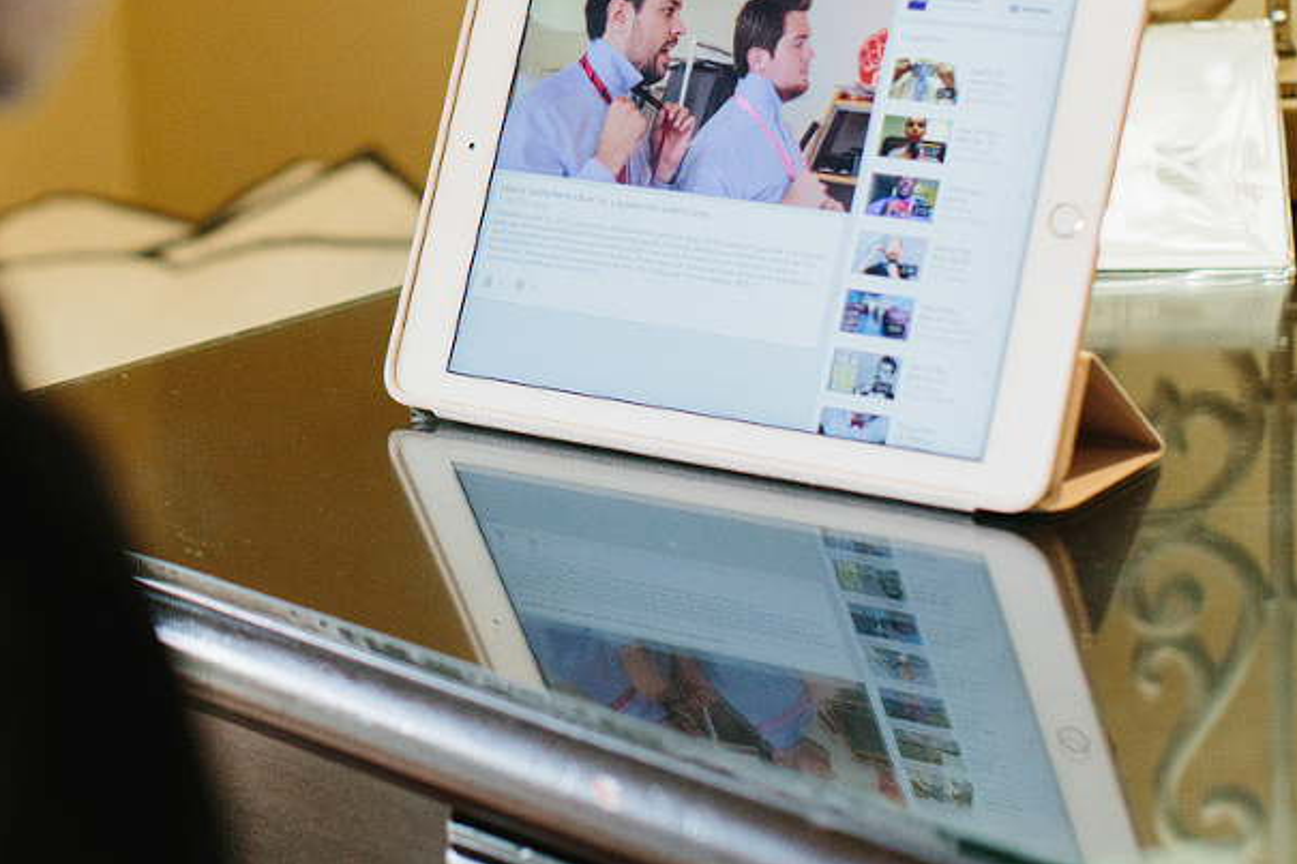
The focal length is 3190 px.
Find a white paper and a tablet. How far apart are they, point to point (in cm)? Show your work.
White paper: pixel (1201, 155), depth ~ 129.0 cm
Tablet: pixel (772, 191), depth ~ 105.2 cm
Difference in the image plane ~ 21.8 cm
Depth difference = 129.0 - 105.2 = 23.8 cm
Straight-line distance = sqrt(difference in the image plane**2 + depth difference**2) = sqrt(21.8**2 + 23.8**2) = 32.3 cm
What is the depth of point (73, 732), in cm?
63.7
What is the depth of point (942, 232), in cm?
102.5
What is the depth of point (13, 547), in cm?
62.8
